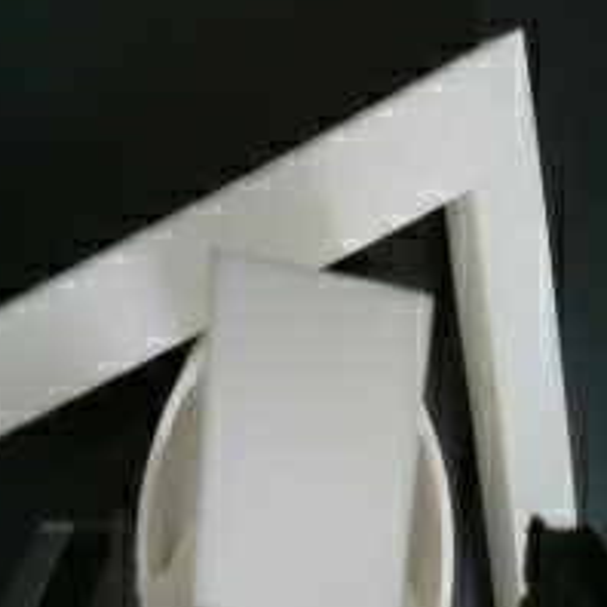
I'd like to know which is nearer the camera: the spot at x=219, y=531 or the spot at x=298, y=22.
Measured from the camera, the closer of the spot at x=219, y=531 and the spot at x=298, y=22 is the spot at x=219, y=531.
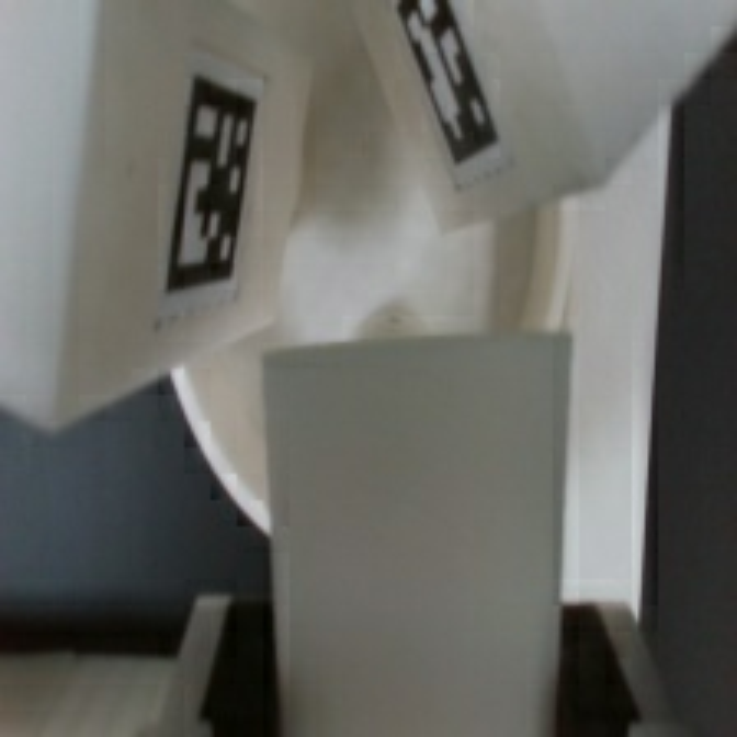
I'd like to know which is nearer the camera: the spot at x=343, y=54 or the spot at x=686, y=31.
Measured from the camera, the closer of the spot at x=343, y=54 and the spot at x=686, y=31 is the spot at x=686, y=31.
